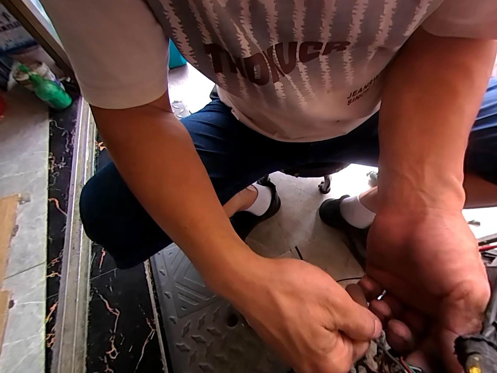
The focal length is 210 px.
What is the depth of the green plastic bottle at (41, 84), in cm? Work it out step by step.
Edges: (23, 64), (60, 109)
Actual span ≈ 23.0 cm
Span in the image = √((60 - 23)² + (109 - 64)²) = 58 px
Distance = focal length · actual span / span in the image = 210 · 23.0 / 58 = 83.3 cm
